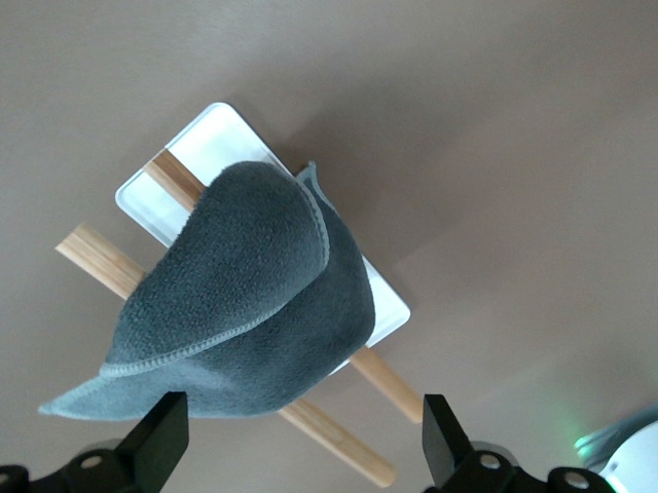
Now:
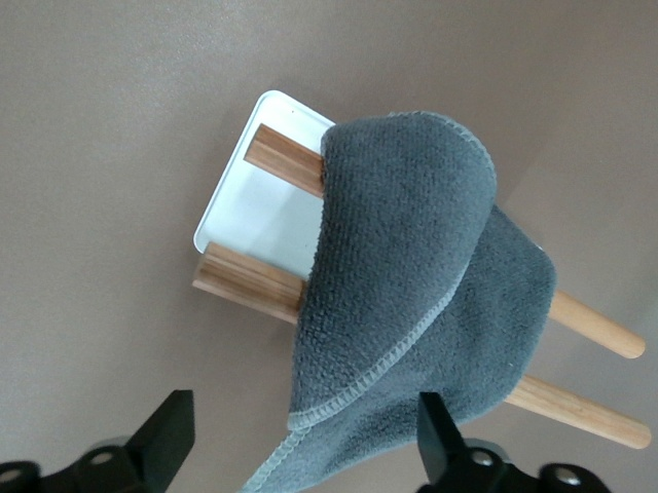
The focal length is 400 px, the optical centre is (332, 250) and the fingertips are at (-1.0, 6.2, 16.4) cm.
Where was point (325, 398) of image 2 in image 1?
[125, 362]
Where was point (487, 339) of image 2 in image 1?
[271, 366]
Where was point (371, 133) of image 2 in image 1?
[248, 186]
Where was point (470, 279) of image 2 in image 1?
[280, 319]
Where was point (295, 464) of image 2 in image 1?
[99, 399]
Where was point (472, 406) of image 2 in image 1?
[241, 408]
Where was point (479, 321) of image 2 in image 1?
[271, 352]
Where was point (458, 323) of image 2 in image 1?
[253, 346]
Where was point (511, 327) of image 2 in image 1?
[298, 364]
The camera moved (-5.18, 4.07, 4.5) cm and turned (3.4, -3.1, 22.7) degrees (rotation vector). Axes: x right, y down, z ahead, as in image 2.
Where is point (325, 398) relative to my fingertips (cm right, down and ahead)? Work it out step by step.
In image 1: (125, 362)
Lens distortion: small
Corrected for the turn = (125, 362) rotated by (-3.4, 3.1, -22.7) degrees = (210, 452)
Shift in x = 210 - 325 = -115 px
Pixels from centre = 210 - 332 = -122 px
Depth = (focal length × move right - pixels from centre × move ahead) / shift = (400 × (-5.18) - (-122) × 4.5) / (-115) = (-2072 - (-549)) / (-115) = -1523 / (-115) = 13.2 cm
Right of the camera = (x - centre x) × depth / focal length = (325 - 332) × 13.2 / 400 = -0.2 cm
Down from the camera = (y - centre y) × depth / focal length = (398 - 250) × 13.2 / 400 = 4.9 cm
From the fingertips = (right, down, depth) - fingertips = (-0.2, 4.9, 13.2) - (-1.0, 6.2, 16.4) = (0.8, -1.3, -3.2) cm
Would closing now pinch that exact spot? maybe
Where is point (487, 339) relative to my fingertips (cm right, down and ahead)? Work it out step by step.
In image 1: (271, 366)
Lens distortion: small
Corrected for the turn = (271, 366) rotated by (-3.4, 3.1, -22.7) degrees = (346, 402)
Shift in x = 346 - 487 = -141 px
Pixels from centre = 346 - 332 = 14 px
Depth = (focal length × move right - pixels from centre × move ahead) / shift = (400 × (-5.18) - 14 × 4.5) / (-141) = (-2072 - 63) / (-141) = -2135 / (-141) = 15.1 cm
Right of the camera = (x - centre x) × depth / focal length = (487 - 332) × 15.1 / 400 = 5.9 cm
Down from the camera = (y - centre y) × depth / focal length = (339 - 250) × 15.1 / 400 = 3.4 cm
From the fingertips = (right, down, depth) - fingertips = (5.9, 3.4, 15.1) - (-1.0, 6.2, 16.4) = (6.9, -2.8, -1.3) cm
Would closing now pinch that exact spot? no
